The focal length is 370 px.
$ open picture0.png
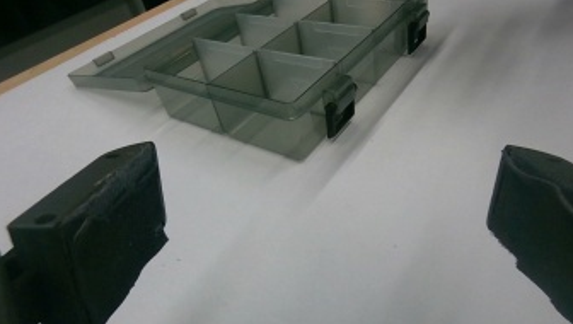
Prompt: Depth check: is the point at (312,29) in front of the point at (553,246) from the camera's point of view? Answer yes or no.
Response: No

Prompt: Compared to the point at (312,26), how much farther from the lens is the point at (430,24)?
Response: Approximately 2.6 inches

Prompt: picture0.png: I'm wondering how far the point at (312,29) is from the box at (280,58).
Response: Approximately 1.9 inches

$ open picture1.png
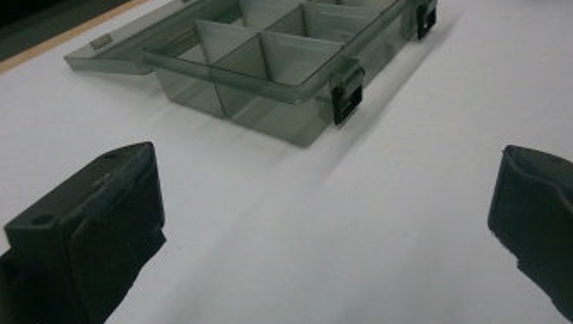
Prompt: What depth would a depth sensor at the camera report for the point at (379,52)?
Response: Approximately 9.8 inches

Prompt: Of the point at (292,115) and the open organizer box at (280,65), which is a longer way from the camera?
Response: The open organizer box at (280,65)

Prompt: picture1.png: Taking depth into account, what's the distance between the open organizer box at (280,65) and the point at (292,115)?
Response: Approximately 2.1 inches

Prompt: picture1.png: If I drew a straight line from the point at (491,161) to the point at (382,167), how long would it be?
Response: Approximately 2.1 inches

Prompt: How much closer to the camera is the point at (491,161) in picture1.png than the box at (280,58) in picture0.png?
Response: 2.3 inches

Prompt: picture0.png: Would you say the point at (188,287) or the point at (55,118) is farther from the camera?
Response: The point at (55,118)

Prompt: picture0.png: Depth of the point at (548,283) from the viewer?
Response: Approximately 2.9 inches

